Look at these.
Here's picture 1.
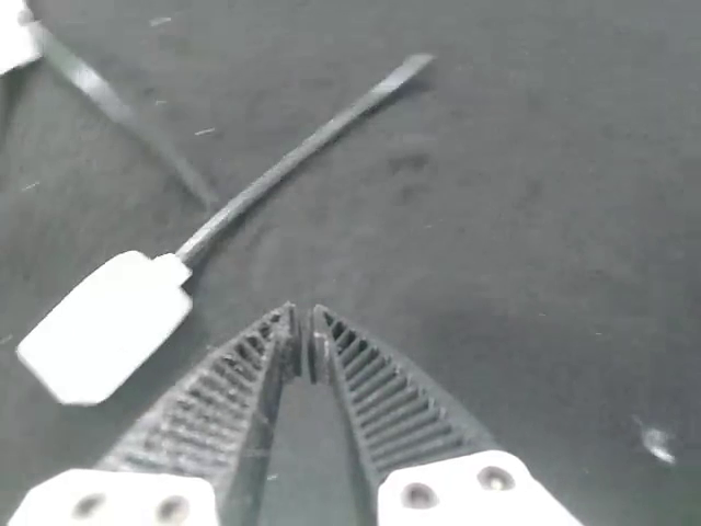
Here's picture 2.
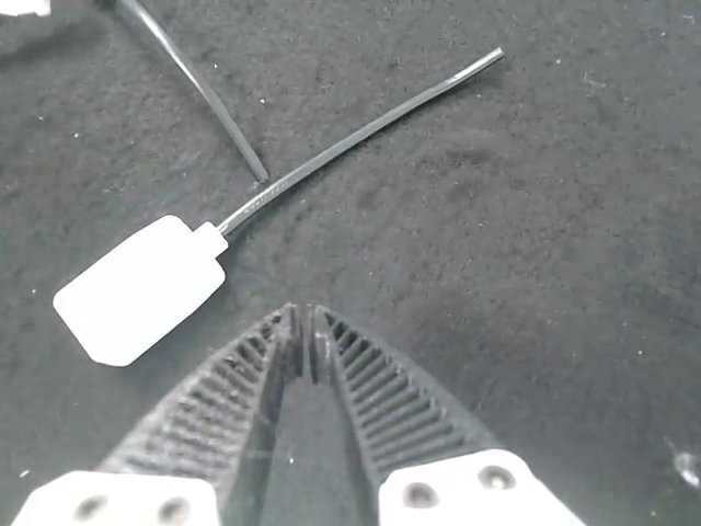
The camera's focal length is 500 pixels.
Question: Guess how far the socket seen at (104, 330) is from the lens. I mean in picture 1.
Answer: The estimated depth of the socket seen at (104, 330) from the camera is 6.8 inches.

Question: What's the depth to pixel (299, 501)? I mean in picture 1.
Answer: Pixel (299, 501) lies at roughly 6.5 inches from the camera.

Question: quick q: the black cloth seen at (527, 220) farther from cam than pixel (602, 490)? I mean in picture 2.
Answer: yes

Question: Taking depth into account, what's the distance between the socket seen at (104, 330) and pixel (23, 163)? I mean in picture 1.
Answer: The vector from the socket seen at (104, 330) to pixel (23, 163) has a length of 3.5 inches.

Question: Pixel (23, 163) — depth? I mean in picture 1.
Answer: Measured from the camera, pixel (23, 163) is 8.2 inches away.

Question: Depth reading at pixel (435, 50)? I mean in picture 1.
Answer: The camera sees pixel (435, 50) at a depth of 8.3 inches.

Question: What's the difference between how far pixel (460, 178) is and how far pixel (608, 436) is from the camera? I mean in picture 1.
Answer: From the viewpoint, pixel (460, 178) is farther than pixel (608, 436) by approximately 1.2 inches.

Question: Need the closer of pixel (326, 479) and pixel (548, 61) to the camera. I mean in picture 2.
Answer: Comparing pixel (326, 479) with pixel (548, 61), the nearer to the camera is pixel (326, 479).

